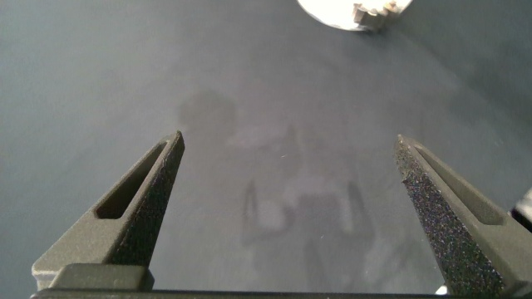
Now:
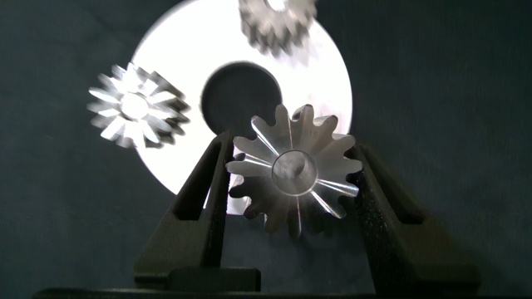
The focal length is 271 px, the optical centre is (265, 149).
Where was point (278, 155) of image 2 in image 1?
out of view
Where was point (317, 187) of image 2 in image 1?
out of view
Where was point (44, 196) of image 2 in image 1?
[253, 18]
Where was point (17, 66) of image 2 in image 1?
out of view
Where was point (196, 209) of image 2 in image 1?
on the gripper
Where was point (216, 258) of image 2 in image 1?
on the gripper
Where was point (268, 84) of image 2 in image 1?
out of view
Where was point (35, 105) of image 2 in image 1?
out of view
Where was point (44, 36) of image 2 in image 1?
out of view
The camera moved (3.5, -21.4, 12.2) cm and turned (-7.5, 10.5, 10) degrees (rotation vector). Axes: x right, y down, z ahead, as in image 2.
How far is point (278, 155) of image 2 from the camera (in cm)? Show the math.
Match in image 1: out of view, so can't triangulate
Depth by eye: about 9.9 cm
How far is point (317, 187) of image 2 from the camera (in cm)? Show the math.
Match in image 1: out of view, so can't triangulate
Depth by eye: about 9.7 cm
